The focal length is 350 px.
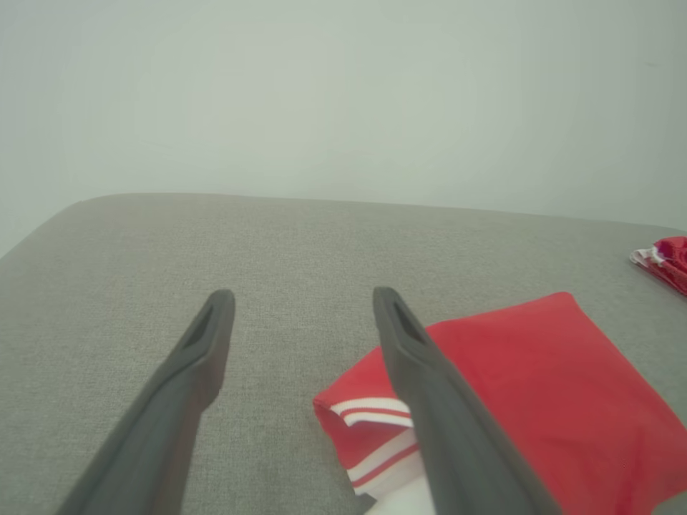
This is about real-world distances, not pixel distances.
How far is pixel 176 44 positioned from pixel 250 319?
0.530 m

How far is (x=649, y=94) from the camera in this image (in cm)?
67.3

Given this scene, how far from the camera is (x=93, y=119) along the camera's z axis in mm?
601

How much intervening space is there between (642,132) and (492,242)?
1.690 ft

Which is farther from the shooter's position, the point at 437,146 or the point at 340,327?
the point at 437,146

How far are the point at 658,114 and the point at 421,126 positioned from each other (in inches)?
17.81

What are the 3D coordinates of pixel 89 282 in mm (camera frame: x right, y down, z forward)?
(-231, 23, 296)

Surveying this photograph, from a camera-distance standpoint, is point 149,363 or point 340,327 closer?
point 149,363

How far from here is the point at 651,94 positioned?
673mm

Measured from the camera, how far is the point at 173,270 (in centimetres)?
32.1

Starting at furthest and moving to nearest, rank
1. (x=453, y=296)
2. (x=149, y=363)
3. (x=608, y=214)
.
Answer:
1. (x=608, y=214)
2. (x=453, y=296)
3. (x=149, y=363)

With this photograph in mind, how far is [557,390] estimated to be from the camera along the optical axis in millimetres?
224

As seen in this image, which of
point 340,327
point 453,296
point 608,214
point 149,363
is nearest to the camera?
point 149,363

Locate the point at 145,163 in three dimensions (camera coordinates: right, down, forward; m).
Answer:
(-0.383, -0.184, 0.652)

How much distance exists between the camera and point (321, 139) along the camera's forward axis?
662 mm

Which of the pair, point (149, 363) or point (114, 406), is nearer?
point (114, 406)

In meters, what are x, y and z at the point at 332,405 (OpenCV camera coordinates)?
(-0.005, 0.072, 0.168)

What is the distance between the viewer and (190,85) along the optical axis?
59.2cm

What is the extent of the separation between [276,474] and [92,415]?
0.399ft

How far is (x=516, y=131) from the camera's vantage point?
0.688 m

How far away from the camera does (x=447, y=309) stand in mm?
322

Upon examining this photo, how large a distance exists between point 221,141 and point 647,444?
68.3 cm

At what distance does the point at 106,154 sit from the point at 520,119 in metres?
0.782
